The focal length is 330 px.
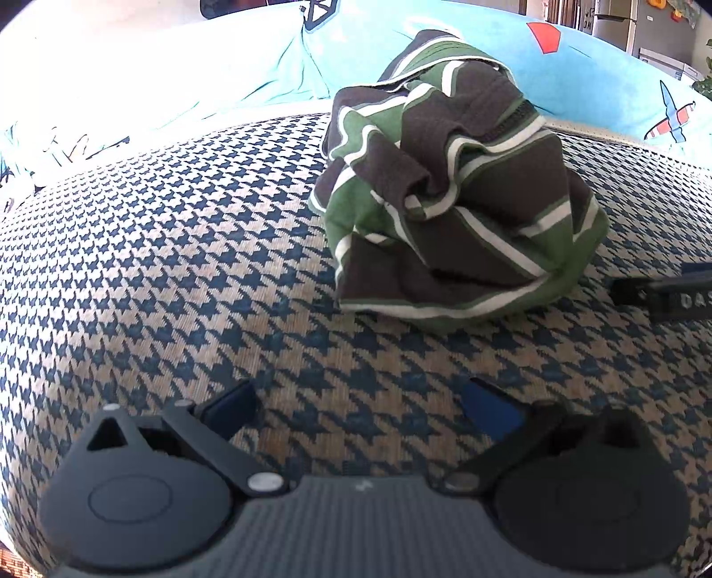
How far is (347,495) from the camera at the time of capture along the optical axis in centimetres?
6.0

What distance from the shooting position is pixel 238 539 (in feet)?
0.151

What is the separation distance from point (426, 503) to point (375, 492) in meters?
0.011

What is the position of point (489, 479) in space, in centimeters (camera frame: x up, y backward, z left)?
(-3.9, -6.4, -2.9)

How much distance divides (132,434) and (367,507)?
0.213 feet

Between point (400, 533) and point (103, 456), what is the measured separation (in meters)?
0.073

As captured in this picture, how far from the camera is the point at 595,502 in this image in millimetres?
48

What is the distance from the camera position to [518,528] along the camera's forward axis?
4.8 cm

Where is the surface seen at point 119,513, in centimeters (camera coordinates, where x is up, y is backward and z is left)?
(-4.2, -4.3, 4.9)

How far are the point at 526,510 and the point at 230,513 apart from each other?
6.0 centimetres

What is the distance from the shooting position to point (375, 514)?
0.181ft

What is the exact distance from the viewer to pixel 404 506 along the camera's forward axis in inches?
2.25

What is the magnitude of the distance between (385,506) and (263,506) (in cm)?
2.4

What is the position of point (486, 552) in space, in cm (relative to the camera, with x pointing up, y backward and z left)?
(-4.4, -4.4, -2.2)

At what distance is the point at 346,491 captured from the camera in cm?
6.1

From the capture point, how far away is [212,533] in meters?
0.046

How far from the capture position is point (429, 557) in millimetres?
45
